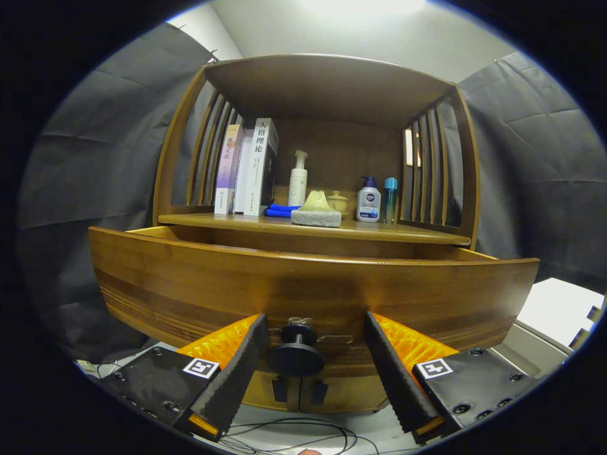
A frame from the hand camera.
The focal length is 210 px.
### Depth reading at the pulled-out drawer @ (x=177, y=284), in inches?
5.9

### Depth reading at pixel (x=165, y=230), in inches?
11.5

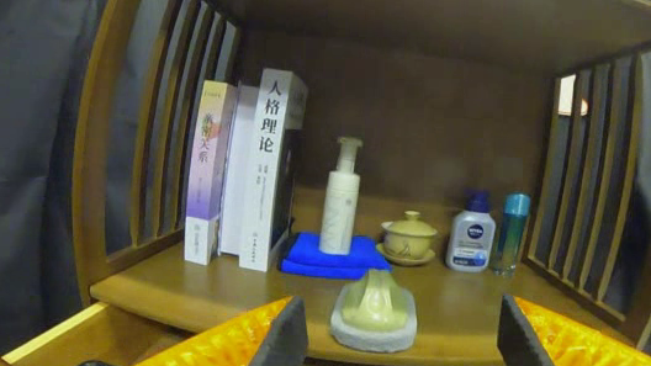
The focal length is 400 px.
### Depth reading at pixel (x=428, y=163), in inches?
24.5

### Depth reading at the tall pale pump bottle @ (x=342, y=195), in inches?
21.0

